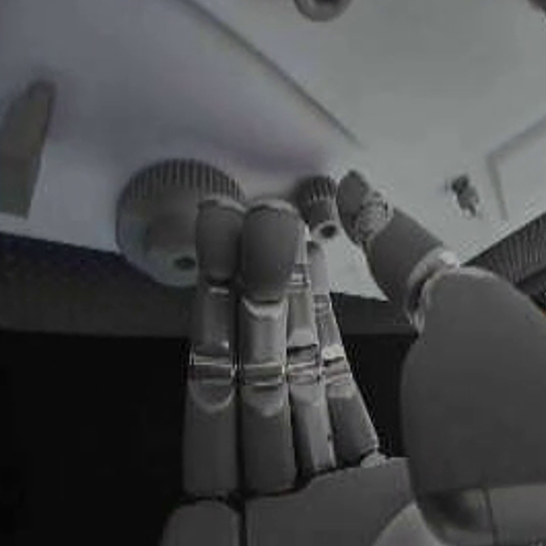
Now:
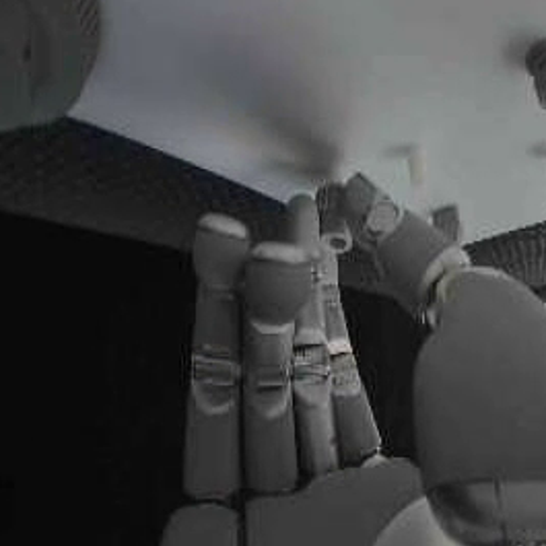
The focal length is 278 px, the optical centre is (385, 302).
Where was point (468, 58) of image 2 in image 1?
[422, 197]
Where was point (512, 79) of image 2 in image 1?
[446, 196]
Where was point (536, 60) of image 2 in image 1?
[457, 188]
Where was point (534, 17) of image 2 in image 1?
[452, 171]
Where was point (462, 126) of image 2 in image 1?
[424, 223]
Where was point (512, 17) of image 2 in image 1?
[441, 176]
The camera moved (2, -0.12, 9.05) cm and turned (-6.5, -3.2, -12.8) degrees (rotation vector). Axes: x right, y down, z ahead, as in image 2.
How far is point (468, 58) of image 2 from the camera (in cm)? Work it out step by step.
Same point in image 1: (422, 197)
Lens distortion: too large to triangulate
Depth by eye ≈ 7.7 cm
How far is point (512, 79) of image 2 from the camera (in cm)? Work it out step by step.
Same point in image 1: (446, 196)
Lens distortion: too large to triangulate
Depth by eye ≈ 8.4 cm
